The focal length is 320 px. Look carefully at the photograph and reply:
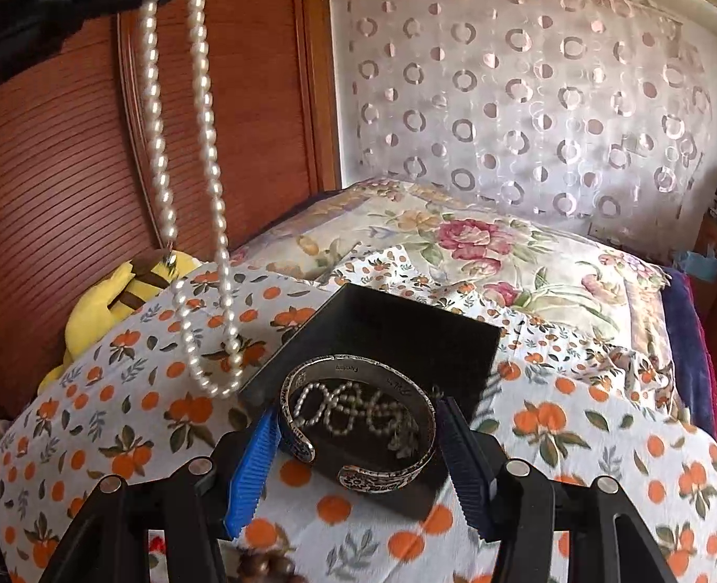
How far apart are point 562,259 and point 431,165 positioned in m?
1.279

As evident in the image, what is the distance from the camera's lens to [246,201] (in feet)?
3.458

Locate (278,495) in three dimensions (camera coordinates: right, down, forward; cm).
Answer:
(-5.2, 12.9, 17.3)

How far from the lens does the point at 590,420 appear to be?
190mm

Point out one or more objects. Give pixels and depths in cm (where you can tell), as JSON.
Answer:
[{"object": "silver cuff bangle", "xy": [361, 421]}, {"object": "pearl necklace", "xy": [215, 189]}, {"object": "orange-printed cloth", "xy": [597, 442], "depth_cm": 17.4}, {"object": "yellow plush toy", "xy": [98, 311], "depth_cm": 43.8}, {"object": "bed", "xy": [466, 242], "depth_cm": 100.2}, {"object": "wooden wardrobe", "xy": [46, 179]}]

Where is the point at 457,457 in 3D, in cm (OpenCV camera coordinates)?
(3.0, 4.9, 8.3)

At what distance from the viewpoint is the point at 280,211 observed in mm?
1214

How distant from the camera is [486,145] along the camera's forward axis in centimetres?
169.1

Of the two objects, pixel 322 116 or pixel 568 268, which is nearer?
pixel 568 268

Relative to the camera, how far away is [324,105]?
192.2 cm

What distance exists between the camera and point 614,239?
1.479m

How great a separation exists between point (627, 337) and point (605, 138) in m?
1.355

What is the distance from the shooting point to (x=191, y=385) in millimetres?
252

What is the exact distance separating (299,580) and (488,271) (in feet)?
2.874

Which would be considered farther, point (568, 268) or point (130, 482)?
point (568, 268)

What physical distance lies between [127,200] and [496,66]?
6.119ft

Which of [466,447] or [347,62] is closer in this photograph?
[466,447]

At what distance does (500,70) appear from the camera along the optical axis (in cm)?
138.8
